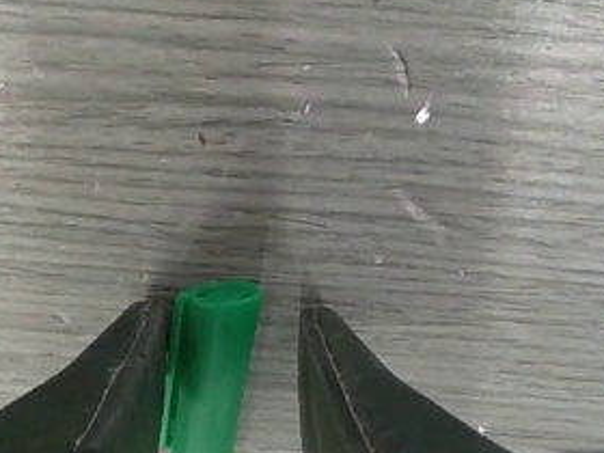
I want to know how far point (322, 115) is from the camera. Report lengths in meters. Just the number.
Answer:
0.139
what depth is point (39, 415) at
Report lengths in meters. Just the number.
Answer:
0.092
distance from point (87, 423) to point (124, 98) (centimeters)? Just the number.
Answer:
6.4
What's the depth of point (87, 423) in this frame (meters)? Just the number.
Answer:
0.089
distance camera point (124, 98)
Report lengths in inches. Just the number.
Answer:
5.4
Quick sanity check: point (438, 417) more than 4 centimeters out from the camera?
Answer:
Yes.
